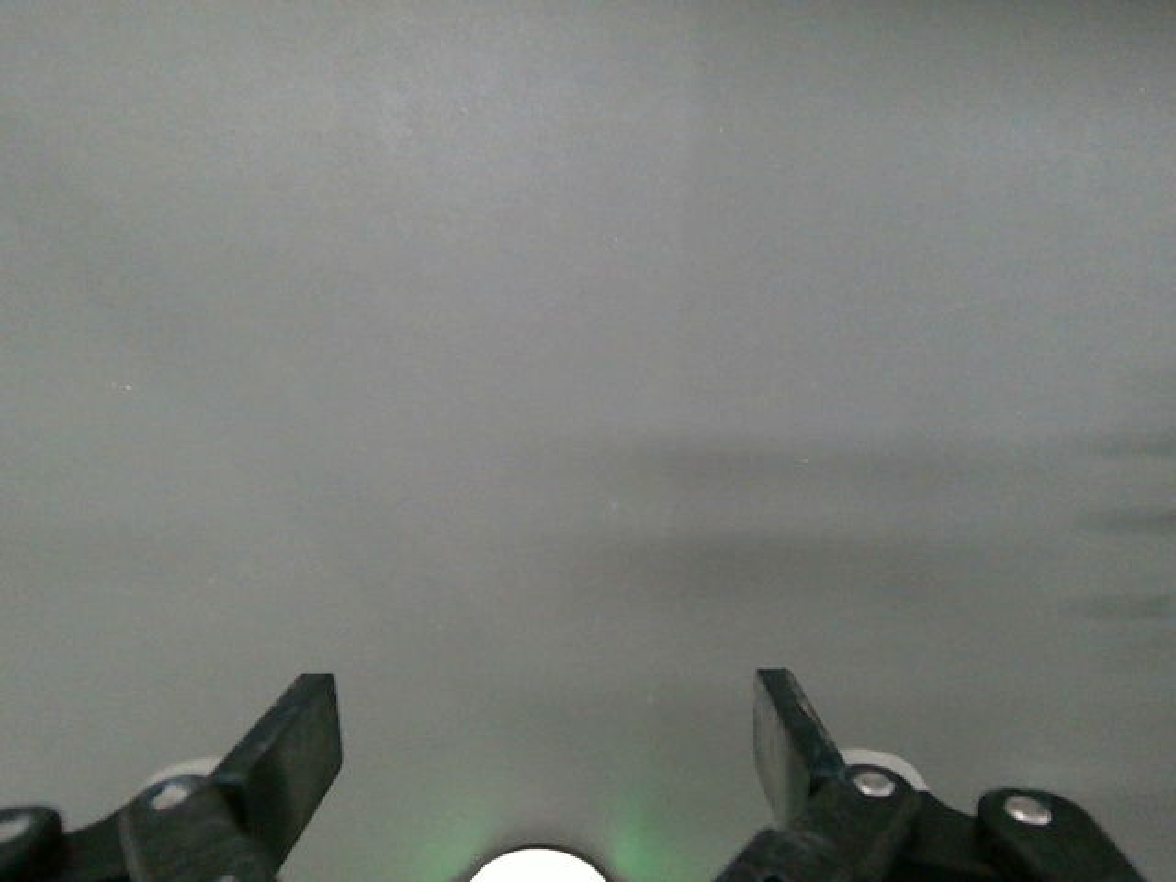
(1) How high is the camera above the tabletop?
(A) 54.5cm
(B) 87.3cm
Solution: A
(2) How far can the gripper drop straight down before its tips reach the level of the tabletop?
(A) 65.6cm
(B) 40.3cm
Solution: B
